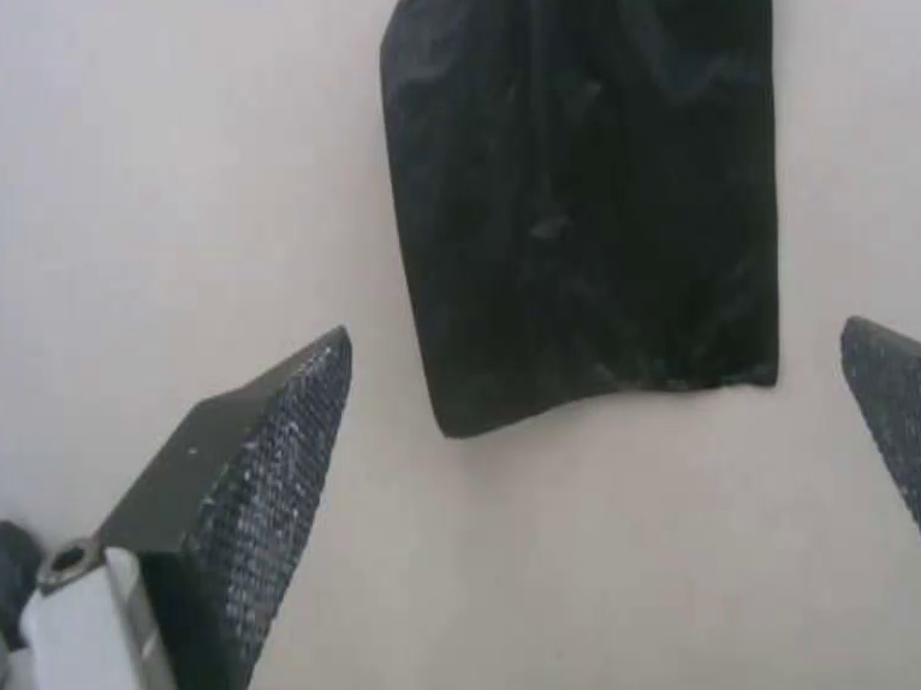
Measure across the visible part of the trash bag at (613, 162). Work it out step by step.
Actual size ≈ 27.7 cm
Edges: (391, 167), (773, 159)
Apparent size = sqrt((773 - 391)^2 + (167 - 159)^2) = 382 px
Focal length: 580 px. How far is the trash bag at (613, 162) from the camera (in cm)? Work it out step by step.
Distance from the camera = focal length * actual size / apparent size = 580 * 27.7 / 382 = 42.1 cm
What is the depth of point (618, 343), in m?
0.499
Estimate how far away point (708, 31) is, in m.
0.394
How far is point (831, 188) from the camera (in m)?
0.423
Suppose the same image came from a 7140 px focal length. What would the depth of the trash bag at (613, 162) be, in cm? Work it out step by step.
Distance from the camera = focal length * actual size / apparent size = 7140 * 27.7 / 382 = 517.7 cm
